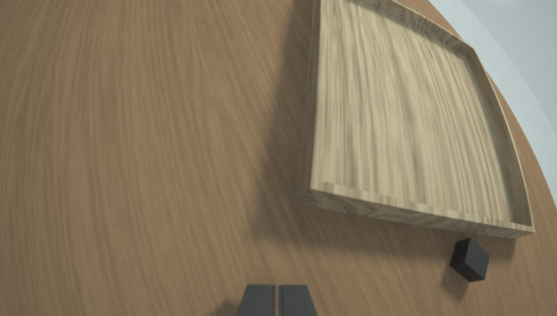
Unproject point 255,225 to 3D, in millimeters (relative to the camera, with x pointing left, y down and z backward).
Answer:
(10, 28, -109)

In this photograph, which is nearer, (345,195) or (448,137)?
(345,195)

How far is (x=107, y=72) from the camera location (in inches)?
4.74

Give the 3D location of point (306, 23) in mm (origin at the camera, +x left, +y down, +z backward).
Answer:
(-20, -97, -181)

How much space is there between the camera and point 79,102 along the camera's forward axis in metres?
0.11

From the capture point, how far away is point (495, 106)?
0.642ft

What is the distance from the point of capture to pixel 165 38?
0.461 feet

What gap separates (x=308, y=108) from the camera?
135 mm

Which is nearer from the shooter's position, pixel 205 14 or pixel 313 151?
pixel 313 151

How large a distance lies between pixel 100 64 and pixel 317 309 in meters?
0.16

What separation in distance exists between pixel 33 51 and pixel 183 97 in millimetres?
114

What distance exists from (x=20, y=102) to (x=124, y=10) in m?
0.09

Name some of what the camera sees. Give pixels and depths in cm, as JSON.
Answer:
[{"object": "block", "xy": [469, 260], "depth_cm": 11.6}, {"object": "tray", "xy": [406, 125], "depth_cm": 15.6}]

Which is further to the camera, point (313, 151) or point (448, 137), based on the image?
point (448, 137)

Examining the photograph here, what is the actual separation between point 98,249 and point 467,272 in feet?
0.60

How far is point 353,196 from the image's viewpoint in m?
0.11

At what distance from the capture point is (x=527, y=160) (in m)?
0.20

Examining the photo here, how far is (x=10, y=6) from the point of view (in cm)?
12.0
